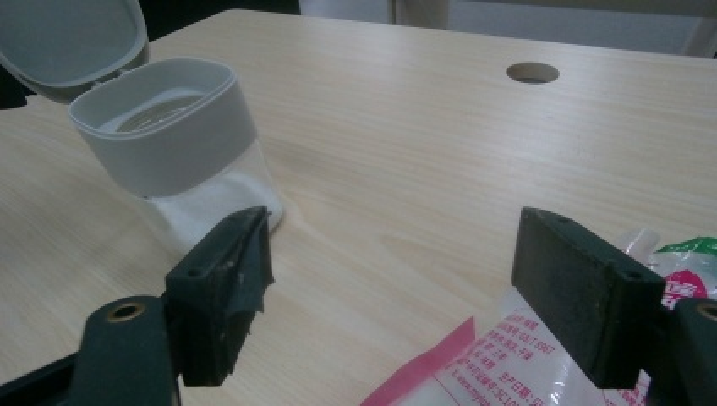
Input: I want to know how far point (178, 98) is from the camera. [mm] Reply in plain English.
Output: In camera coordinates, point (178, 98) has a depth of 214 mm.
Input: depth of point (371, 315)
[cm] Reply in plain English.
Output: The camera sees point (371, 315) at a depth of 20.0 cm.
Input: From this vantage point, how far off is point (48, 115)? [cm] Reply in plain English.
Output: The range from the camera to point (48, 115) is 43.2 cm.
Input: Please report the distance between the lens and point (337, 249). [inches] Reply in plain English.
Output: Looking through the camera, point (337, 249) is about 9.3 in away.
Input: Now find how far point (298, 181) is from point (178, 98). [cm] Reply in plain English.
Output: From point (178, 98) to point (298, 181) it is 10.5 cm.
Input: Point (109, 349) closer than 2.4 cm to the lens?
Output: No
